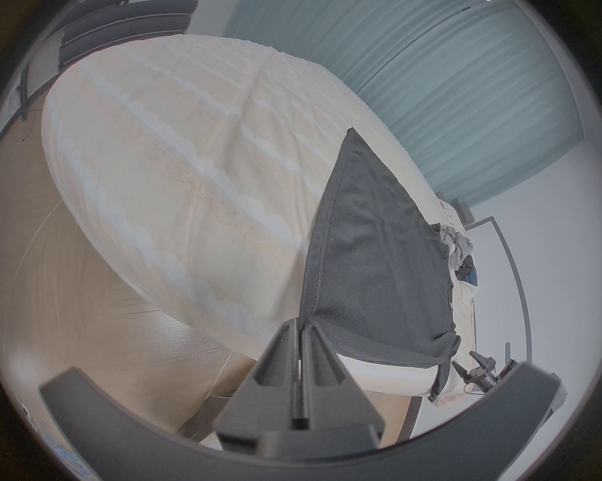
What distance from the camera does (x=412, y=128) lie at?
1.091 meters

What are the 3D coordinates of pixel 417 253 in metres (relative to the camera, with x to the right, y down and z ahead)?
(0.247, 0.027, 0.296)

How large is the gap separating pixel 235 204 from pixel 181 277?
0.215 ft

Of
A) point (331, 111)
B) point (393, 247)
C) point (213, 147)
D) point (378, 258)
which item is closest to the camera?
point (213, 147)

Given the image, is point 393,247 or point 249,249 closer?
point 249,249

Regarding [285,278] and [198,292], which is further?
[285,278]

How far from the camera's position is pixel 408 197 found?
0.377m

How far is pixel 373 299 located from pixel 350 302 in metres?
0.041

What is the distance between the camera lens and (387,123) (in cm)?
115.2

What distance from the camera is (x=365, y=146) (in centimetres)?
32.5

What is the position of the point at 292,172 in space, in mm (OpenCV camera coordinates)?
(-8, -74, 169)

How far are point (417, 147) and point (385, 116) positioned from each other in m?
0.423

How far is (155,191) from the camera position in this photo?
88 mm

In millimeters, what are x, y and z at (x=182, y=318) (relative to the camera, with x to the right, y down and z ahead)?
(-88, 59, 98)

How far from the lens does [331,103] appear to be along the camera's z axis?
0.367 metres

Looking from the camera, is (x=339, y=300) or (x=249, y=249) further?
(x=339, y=300)

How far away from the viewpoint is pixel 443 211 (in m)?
1.078

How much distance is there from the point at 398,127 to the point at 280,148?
63.44 inches

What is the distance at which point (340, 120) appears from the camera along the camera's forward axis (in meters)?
0.333

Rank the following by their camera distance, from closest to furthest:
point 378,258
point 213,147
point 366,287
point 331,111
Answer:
point 213,147 < point 366,287 < point 378,258 < point 331,111

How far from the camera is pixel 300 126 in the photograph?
0.723ft

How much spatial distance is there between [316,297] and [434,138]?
1814mm

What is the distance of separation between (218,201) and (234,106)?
138 millimetres
